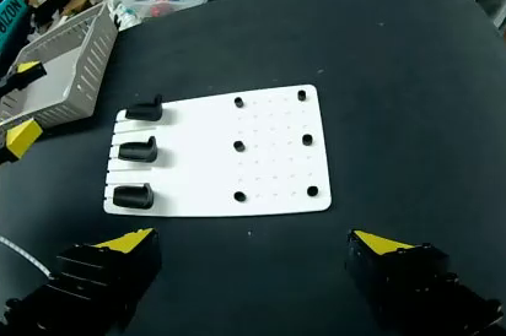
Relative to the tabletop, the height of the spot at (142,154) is 3.6 cm.
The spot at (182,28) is 0.0 cm above the tabletop.
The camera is 29.4 cm above the tabletop.
